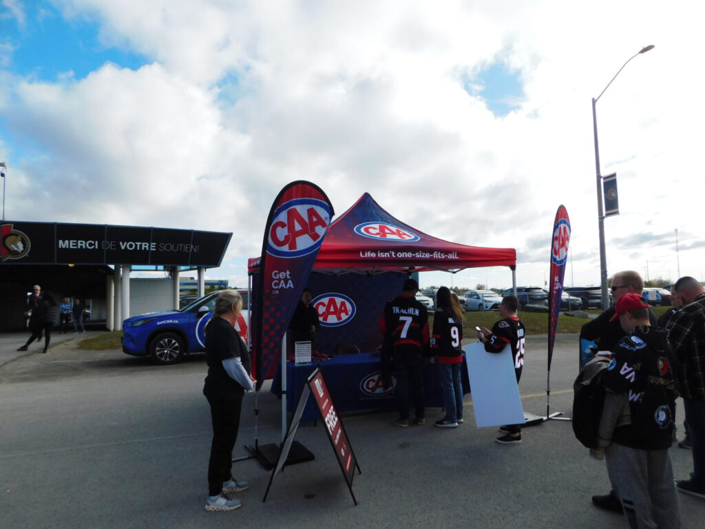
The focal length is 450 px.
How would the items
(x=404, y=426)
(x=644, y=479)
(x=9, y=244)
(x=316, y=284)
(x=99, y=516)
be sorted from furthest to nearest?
(x=9, y=244)
(x=316, y=284)
(x=404, y=426)
(x=99, y=516)
(x=644, y=479)

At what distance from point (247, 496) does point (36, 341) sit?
15.6 metres

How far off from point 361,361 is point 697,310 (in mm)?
3525

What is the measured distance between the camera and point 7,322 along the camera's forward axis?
2584 centimetres

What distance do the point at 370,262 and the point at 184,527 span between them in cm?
359

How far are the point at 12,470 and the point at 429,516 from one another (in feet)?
13.0

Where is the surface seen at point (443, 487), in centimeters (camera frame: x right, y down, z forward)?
(77, 188, 380)

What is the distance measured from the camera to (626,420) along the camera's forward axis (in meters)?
2.78

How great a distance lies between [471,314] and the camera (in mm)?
24125

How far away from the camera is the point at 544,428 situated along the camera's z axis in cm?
542

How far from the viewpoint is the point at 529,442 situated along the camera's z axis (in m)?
4.94

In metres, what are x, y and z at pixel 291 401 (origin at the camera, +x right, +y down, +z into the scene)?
(-0.74, 1.65, 5.45)

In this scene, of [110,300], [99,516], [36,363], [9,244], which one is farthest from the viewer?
[110,300]

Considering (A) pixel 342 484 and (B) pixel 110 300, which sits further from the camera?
(B) pixel 110 300

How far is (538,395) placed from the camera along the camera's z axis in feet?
23.4

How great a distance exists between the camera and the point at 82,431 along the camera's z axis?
5496mm

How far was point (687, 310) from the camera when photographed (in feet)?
12.0

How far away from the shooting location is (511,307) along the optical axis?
507 centimetres

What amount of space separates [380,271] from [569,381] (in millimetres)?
4028

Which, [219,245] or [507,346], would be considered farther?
[219,245]

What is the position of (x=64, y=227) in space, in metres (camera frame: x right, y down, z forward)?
(-12.52, -1.60, 19.61)

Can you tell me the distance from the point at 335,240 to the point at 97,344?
462 inches

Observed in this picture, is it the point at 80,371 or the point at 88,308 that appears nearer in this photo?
the point at 80,371
